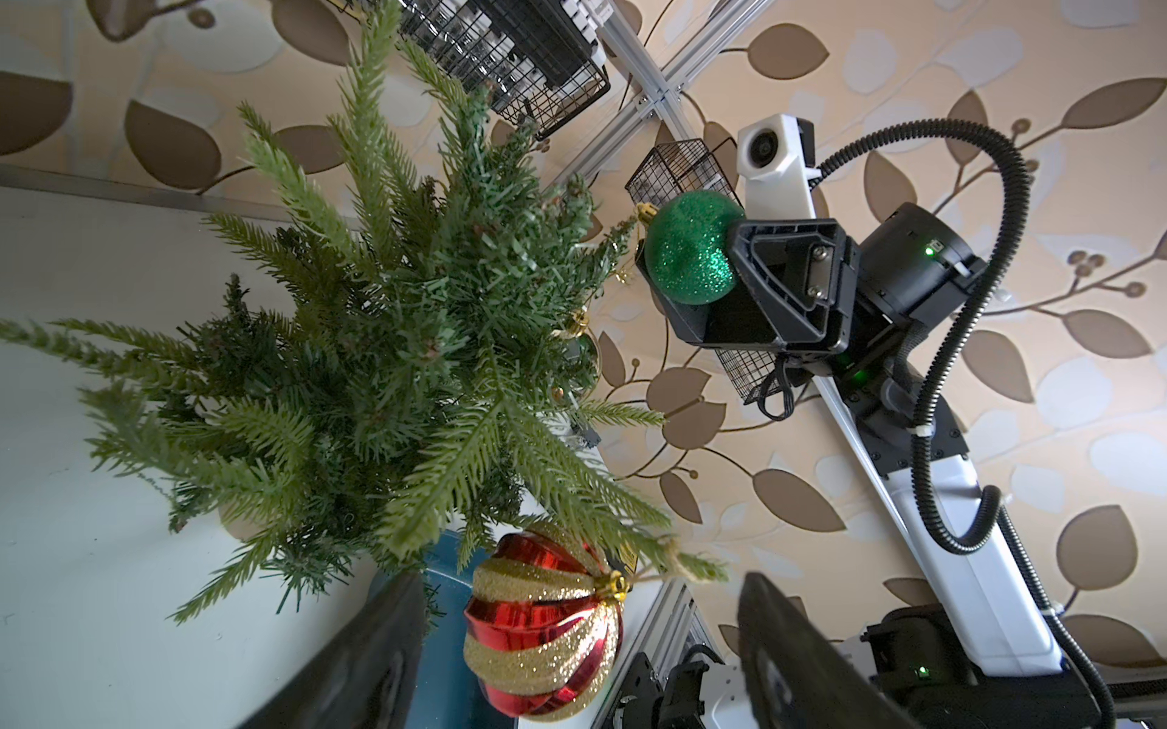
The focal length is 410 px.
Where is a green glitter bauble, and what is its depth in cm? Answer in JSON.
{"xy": [687, 250], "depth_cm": 22.6}
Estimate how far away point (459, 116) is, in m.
0.17
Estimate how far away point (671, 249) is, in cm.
23.1
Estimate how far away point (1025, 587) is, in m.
0.29
